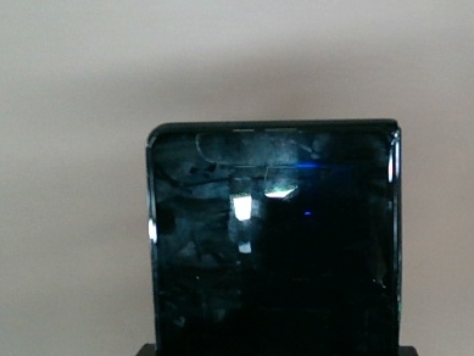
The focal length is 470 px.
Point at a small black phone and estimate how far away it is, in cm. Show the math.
Position in the image: (275, 215)
Endpoints: (155, 295), (399, 295)
Apparent size = 399 - 155 = 244 px
True size: about 7.4 cm
Distance from the camera = focal length * true size / apparent size = 470 * 7.4 / 244 = 14.3 cm
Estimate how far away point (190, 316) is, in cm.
14.5
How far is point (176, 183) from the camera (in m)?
0.140
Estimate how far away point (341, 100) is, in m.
0.297
